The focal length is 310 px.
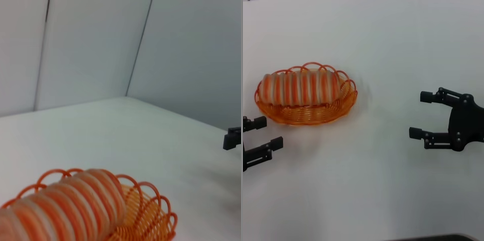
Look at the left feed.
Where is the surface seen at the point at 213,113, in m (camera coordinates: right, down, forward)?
(0.272, -0.020, 0.920)

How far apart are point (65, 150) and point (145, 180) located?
126 mm

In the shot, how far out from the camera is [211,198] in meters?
0.43

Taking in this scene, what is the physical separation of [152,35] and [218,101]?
272mm

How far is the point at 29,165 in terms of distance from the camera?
38.7 cm

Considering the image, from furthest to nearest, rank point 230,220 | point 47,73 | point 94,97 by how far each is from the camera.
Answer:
point 94,97 > point 47,73 > point 230,220

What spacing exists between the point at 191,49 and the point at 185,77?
0.08 m

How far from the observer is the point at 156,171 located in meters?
0.47

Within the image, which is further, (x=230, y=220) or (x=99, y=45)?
(x=99, y=45)

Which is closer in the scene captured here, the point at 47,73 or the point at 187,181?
the point at 187,181

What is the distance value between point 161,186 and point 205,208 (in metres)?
0.06

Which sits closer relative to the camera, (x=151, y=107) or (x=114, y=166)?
(x=114, y=166)

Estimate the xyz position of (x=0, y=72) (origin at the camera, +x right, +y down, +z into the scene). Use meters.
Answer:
(-0.198, -0.080, 0.497)

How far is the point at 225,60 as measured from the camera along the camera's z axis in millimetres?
883

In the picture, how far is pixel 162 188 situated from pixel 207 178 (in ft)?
0.34

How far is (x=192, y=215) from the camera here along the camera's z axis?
1.227 feet

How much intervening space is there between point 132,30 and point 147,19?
0.09 m

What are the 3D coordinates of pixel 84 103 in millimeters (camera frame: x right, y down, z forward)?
(-87, -42, 739)

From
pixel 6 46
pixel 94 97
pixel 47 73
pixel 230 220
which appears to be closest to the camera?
pixel 230 220

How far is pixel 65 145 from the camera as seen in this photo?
473mm

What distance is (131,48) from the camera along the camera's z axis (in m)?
0.87

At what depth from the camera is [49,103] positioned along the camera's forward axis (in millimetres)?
633

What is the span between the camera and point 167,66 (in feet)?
2.99
